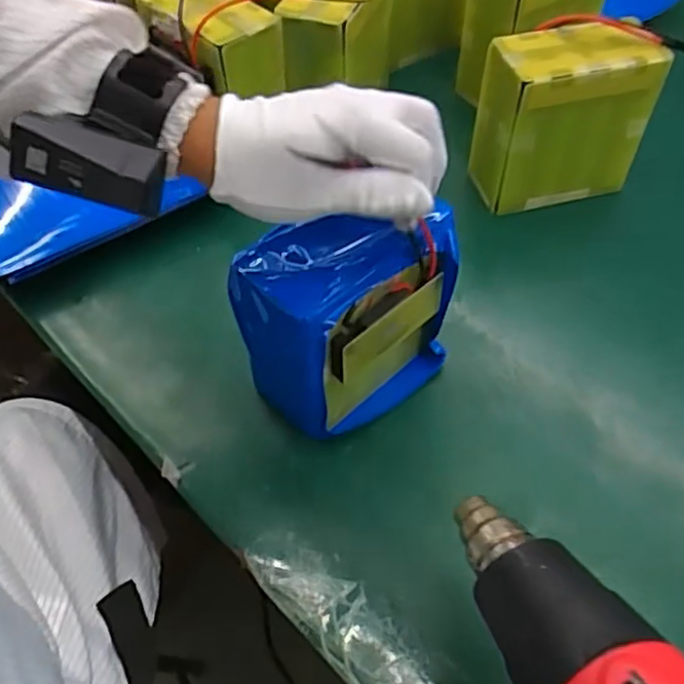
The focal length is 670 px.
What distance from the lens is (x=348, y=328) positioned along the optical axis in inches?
16.94

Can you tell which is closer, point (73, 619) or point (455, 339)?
point (73, 619)

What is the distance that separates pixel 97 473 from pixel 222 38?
15.86 inches

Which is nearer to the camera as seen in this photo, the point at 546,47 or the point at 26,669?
the point at 26,669

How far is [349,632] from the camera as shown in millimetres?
423

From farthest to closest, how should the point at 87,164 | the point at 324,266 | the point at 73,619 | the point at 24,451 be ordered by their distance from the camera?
the point at 24,451
the point at 73,619
the point at 324,266
the point at 87,164

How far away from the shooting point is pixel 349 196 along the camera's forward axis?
0.342 meters

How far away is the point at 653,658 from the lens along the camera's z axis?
0.255 meters

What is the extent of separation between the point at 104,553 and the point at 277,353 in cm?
23.2

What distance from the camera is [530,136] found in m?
0.593

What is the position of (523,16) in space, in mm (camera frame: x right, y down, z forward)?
(183, -328, 676)

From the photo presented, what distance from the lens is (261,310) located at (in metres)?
0.436

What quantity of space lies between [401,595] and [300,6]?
0.508 meters

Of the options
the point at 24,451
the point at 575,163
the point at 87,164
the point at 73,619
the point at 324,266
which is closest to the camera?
the point at 87,164

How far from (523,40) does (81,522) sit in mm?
554

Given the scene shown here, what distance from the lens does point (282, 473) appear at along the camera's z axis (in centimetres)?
49.9

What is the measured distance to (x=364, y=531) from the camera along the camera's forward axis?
18.38 inches

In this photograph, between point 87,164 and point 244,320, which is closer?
point 87,164

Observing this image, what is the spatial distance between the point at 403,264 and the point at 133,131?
18.3cm

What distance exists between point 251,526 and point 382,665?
0.412 feet

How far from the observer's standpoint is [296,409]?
19.13 inches

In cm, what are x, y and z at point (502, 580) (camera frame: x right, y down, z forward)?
(7.6, 11.3, 31.6)

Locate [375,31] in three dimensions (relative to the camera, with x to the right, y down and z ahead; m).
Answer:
(0.034, -0.317, 0.683)
